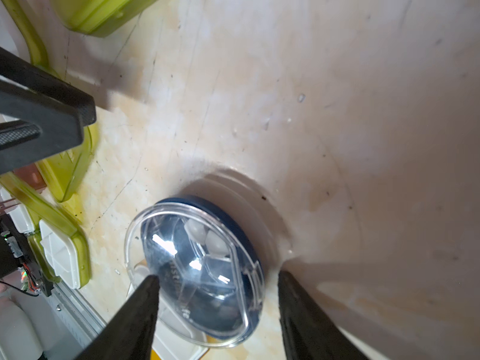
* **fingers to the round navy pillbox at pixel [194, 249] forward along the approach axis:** 2 centimetres
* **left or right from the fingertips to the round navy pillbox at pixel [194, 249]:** left
